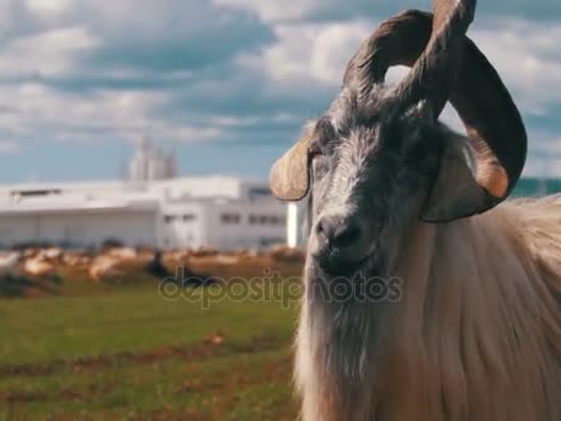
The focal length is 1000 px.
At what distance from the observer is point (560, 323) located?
594 cm

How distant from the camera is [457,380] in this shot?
17.4 feet

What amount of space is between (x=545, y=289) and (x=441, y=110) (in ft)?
4.30

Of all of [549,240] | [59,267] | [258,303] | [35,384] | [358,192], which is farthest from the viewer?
[59,267]

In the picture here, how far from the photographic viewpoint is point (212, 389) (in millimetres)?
15656

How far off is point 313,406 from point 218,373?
12293 mm

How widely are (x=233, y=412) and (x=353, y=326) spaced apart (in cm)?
808

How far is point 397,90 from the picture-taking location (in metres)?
5.50

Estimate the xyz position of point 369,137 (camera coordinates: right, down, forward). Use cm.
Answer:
(48, -39, 540)

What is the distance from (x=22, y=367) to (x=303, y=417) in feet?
46.4

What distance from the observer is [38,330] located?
2652cm

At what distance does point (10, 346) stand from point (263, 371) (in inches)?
282

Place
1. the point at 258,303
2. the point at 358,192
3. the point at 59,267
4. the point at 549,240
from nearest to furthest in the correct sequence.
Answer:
1. the point at 358,192
2. the point at 549,240
3. the point at 258,303
4. the point at 59,267

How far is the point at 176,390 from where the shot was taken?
50.1 ft

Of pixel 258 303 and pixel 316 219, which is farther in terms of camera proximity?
pixel 258 303

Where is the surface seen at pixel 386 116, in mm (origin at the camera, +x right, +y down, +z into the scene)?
(575, -509, 5430)

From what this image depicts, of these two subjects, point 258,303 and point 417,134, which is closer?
point 417,134

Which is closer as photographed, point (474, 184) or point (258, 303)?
point (474, 184)

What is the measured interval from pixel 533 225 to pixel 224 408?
310 inches

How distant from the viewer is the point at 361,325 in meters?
5.24

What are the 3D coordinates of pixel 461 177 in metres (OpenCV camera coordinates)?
(0.97, -0.17, 5.39)

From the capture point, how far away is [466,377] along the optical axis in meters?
5.38

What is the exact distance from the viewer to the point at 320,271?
519 cm
